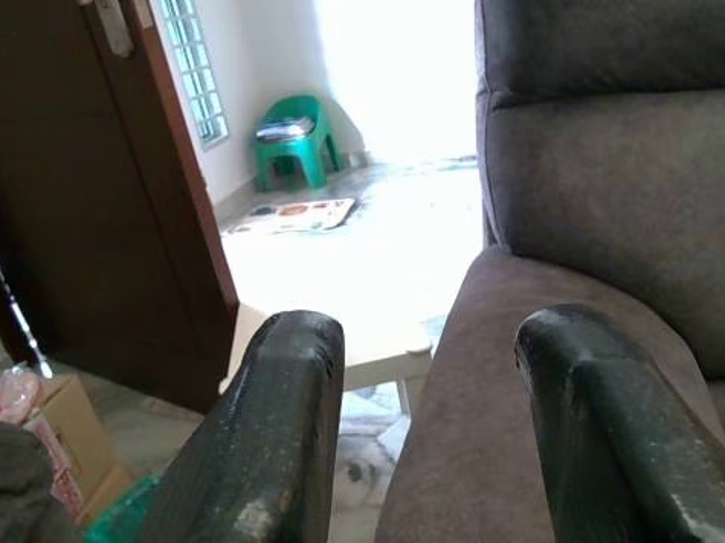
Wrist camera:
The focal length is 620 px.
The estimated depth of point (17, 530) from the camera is 22 inches.
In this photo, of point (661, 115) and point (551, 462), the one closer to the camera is point (551, 462).
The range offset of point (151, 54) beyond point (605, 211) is 15 inches.
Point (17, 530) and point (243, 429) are 24 inches apart.
